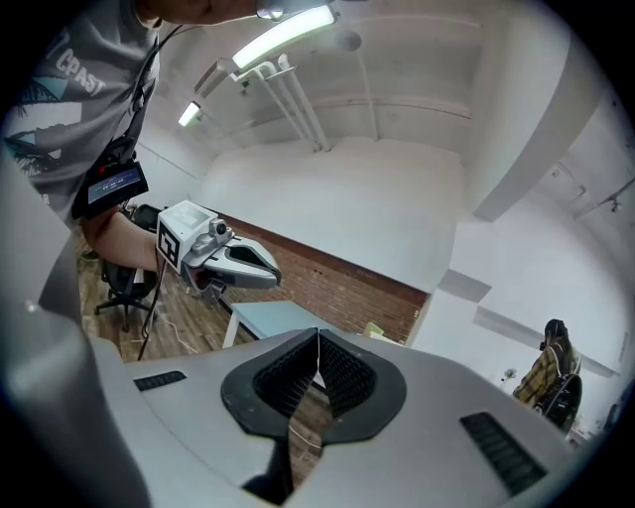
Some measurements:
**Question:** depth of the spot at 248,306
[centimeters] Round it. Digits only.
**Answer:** 110

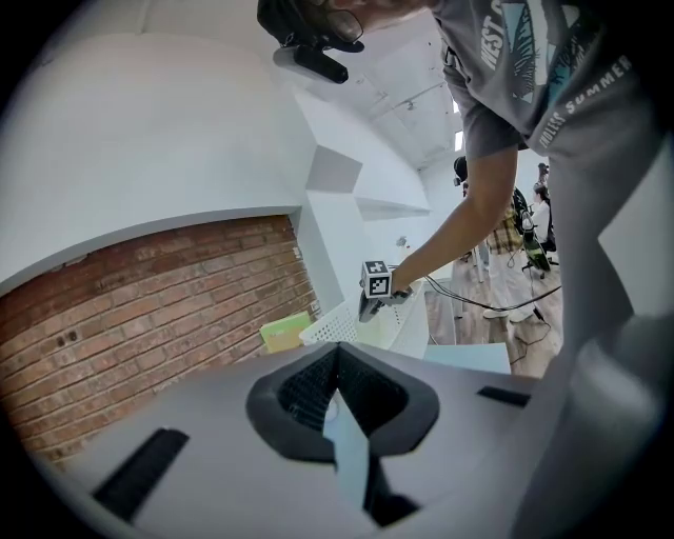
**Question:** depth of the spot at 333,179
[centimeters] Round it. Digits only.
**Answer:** 79

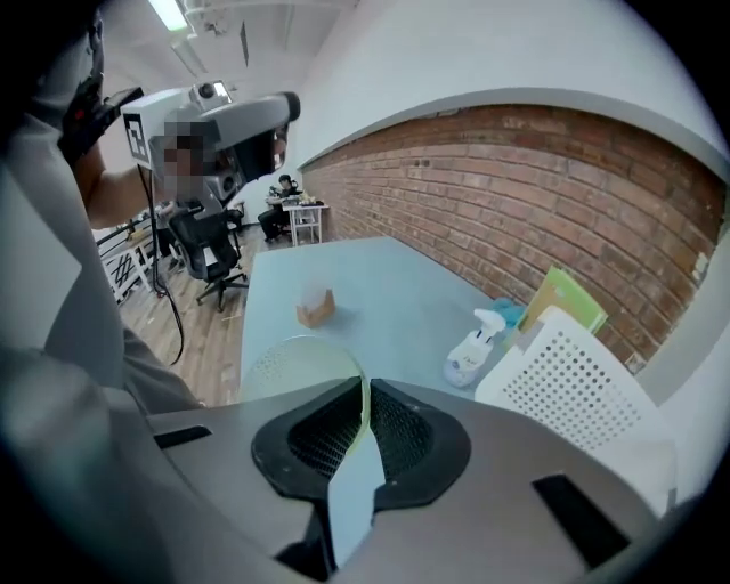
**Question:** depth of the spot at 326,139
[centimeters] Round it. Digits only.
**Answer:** 145

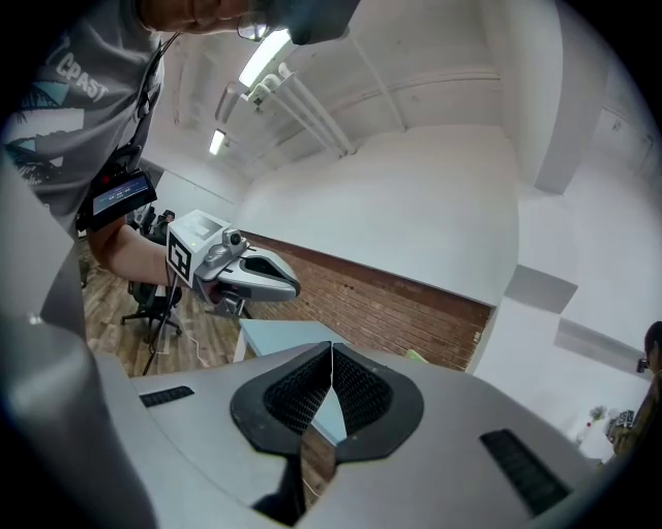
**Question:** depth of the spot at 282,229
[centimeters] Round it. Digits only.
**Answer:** 226

